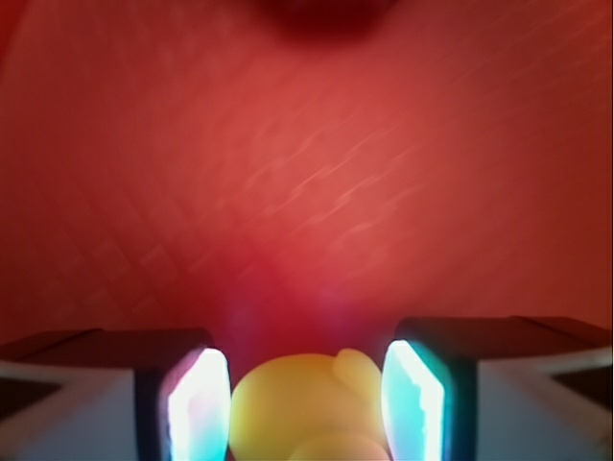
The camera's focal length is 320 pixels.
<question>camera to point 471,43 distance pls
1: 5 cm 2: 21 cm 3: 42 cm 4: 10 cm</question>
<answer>4: 10 cm</answer>
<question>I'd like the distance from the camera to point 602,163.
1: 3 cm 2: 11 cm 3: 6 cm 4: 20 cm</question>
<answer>2: 11 cm</answer>
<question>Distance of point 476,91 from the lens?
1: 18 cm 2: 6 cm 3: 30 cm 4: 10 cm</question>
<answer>4: 10 cm</answer>
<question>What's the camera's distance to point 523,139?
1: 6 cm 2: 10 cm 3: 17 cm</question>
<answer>2: 10 cm</answer>
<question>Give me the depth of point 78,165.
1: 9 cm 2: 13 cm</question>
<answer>1: 9 cm</answer>
